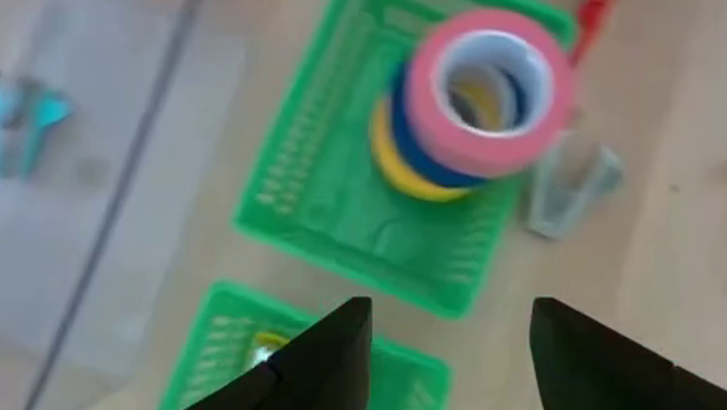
Q: Depth to the spot at (467, 216), please. (in centimetres) Round it. Just the number.
A: 29
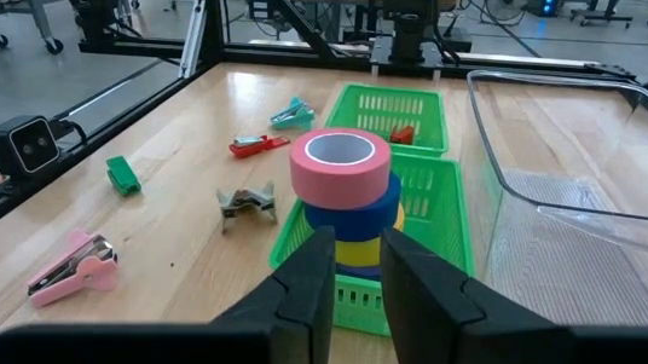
Q: Depth to the spot at (266, 306), please. (in centimetres) Round it. Just the number.
A: 6
